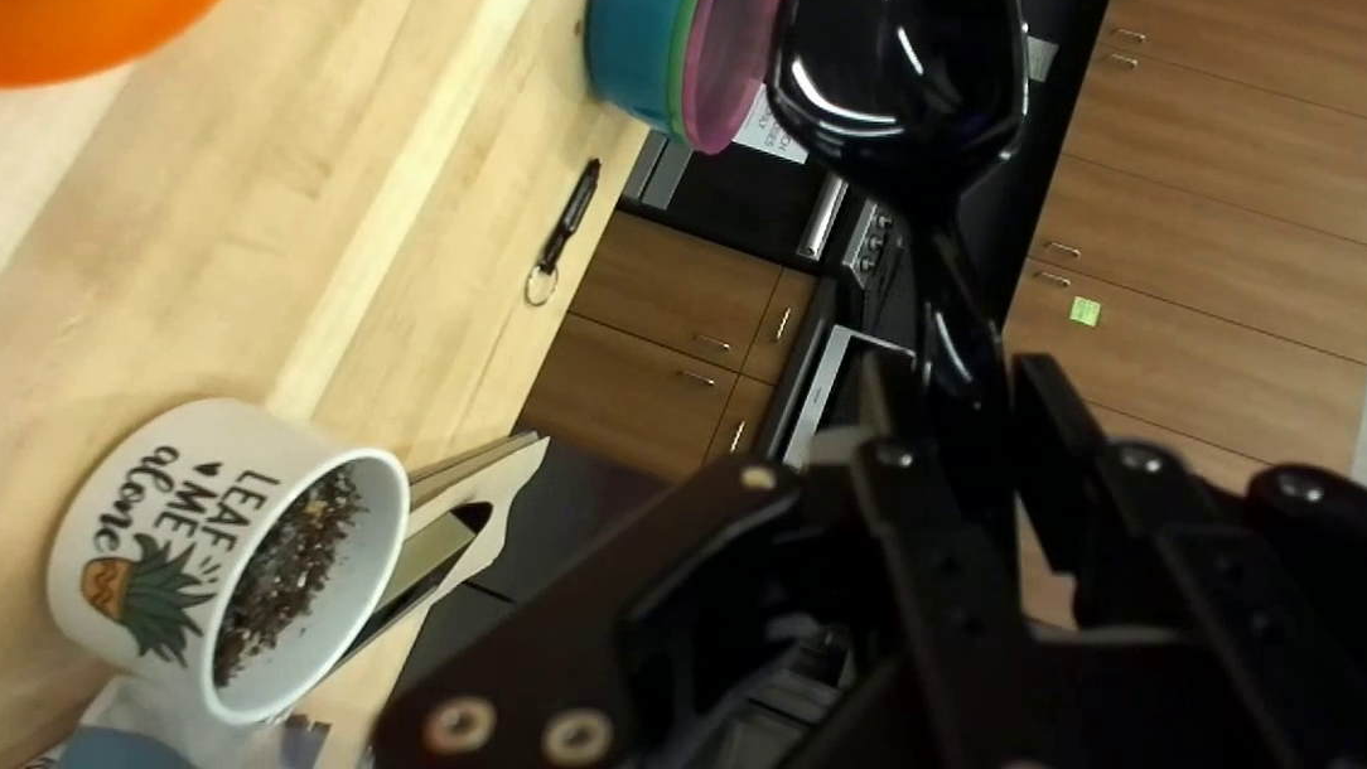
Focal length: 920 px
If image x increased to the left instead, would the x of the black spoon near column 894, row 13 minus the x of the white planter near column 182, row 492 be negative or positive?

Negative.

With the origin at the black spoon near column 894, row 13 and x increasing to the left in the image, is the white planter near column 182, row 492's x coordinate positive or negative?

Positive.

